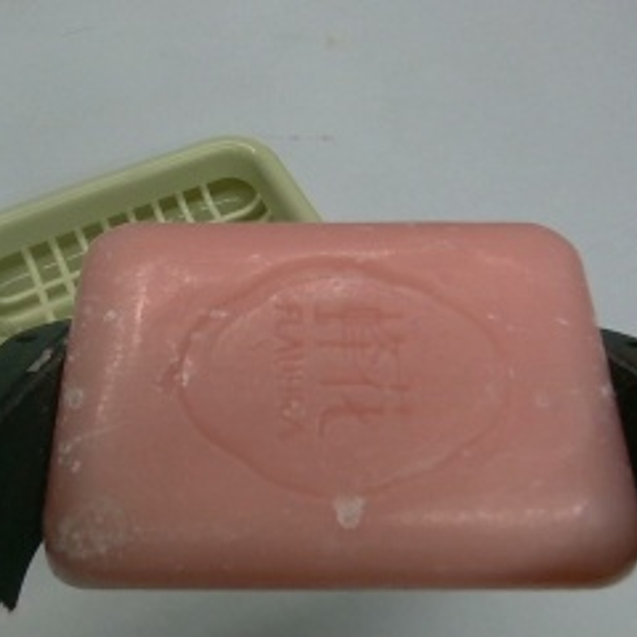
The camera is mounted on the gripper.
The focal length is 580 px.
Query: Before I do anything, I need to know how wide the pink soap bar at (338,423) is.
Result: Roughly 4.8 cm.
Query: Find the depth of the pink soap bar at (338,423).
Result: Roughly 7.2 cm.
